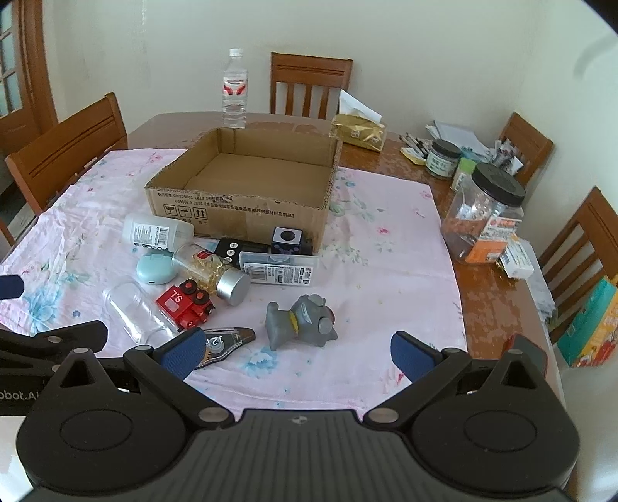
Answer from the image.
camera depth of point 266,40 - 106.0 centimeters
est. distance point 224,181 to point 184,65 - 123.1 centimeters
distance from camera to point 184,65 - 115.8 centimeters
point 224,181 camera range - 47.2 centimeters
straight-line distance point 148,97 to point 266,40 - 76.1 centimeters
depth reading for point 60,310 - 28.2 centimeters
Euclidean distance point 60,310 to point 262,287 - 28.4 centimeters
